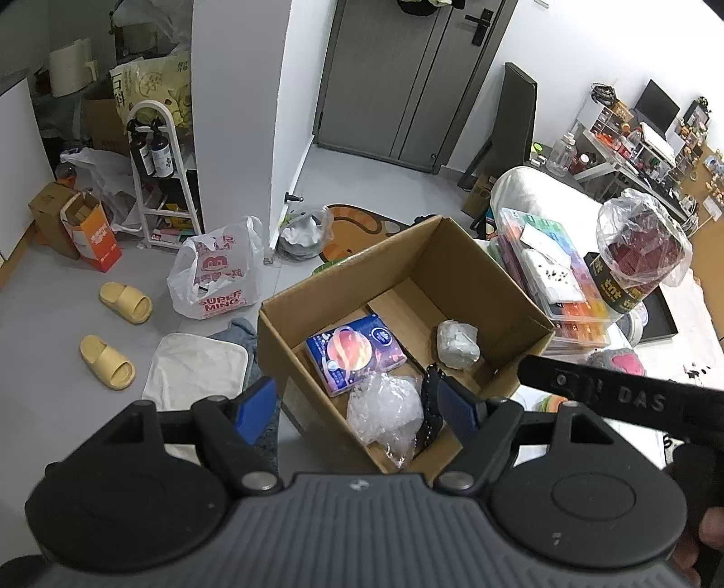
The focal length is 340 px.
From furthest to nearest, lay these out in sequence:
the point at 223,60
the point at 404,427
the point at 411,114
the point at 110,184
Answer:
the point at 411,114 > the point at 110,184 > the point at 223,60 > the point at 404,427

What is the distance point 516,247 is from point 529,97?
45.38 inches

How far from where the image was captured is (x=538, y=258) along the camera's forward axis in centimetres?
36.7

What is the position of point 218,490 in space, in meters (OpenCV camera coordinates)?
(-0.027, 0.036, 0.053)

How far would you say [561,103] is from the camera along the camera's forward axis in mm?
1344

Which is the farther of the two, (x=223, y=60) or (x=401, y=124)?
(x=401, y=124)

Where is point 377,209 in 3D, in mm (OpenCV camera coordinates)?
(95, -444, 1564)

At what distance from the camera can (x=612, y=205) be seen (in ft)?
1.10

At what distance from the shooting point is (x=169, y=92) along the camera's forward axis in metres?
0.68

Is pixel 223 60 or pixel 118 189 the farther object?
pixel 118 189

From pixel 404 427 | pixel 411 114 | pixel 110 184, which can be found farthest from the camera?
pixel 411 114

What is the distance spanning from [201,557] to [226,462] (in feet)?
0.09

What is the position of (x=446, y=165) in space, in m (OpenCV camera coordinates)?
(0.525, -0.807, 1.823)

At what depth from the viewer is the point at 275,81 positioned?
2.225 feet

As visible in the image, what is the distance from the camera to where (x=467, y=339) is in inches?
12.14

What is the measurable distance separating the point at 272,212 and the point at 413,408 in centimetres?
96.6

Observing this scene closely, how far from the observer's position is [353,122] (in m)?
1.66

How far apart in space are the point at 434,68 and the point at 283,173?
98.1cm

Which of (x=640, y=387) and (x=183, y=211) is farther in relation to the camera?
(x=183, y=211)

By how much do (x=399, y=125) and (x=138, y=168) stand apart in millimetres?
1354

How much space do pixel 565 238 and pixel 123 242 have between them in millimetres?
1452

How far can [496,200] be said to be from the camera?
1284 mm

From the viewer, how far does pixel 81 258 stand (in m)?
1.03
